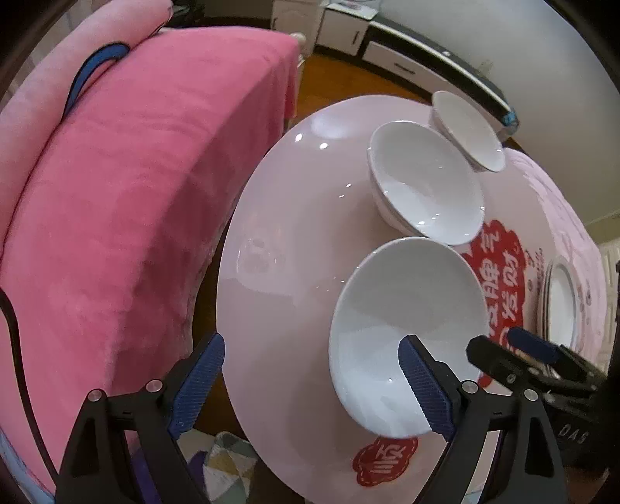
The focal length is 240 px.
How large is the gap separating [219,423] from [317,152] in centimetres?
86.1

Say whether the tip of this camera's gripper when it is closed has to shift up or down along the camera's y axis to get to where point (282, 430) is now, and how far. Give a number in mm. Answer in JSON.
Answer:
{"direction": "down", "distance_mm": 96}

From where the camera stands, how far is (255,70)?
35.4 centimetres

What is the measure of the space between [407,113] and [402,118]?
20mm

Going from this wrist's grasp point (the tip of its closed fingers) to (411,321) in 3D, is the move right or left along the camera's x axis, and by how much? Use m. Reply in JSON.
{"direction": "right", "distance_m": 0.079}

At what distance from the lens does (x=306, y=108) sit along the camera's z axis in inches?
37.95

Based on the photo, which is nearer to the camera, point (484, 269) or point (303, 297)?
point (303, 297)

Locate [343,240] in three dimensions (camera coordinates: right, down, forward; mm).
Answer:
(28, -24, 195)

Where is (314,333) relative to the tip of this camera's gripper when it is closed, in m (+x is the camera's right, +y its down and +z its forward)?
(0.004, 0.014, 0.049)

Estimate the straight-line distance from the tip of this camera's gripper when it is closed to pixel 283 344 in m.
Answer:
0.05

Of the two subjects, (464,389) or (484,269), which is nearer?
(464,389)

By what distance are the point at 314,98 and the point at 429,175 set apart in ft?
3.65

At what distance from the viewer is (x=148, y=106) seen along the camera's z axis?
11.70 inches

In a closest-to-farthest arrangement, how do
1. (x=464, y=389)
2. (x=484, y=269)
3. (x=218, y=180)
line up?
(x=464, y=389)
(x=484, y=269)
(x=218, y=180)

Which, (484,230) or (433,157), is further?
(484,230)

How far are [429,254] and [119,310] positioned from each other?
0.37 m

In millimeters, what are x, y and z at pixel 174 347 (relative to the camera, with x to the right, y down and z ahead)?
(-287, 164, 433)

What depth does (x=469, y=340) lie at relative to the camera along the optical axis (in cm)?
15.4

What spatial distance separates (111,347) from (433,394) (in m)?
0.37

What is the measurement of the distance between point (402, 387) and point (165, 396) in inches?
6.15

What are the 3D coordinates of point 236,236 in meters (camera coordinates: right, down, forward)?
(-0.055, -0.025, 0.174)

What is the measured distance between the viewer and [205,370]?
84mm

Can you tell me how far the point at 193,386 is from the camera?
0.07 meters

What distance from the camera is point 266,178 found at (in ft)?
0.59

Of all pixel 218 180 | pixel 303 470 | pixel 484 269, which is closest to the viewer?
pixel 303 470

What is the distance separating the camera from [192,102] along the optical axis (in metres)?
0.32

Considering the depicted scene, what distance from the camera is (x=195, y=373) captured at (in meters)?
0.07
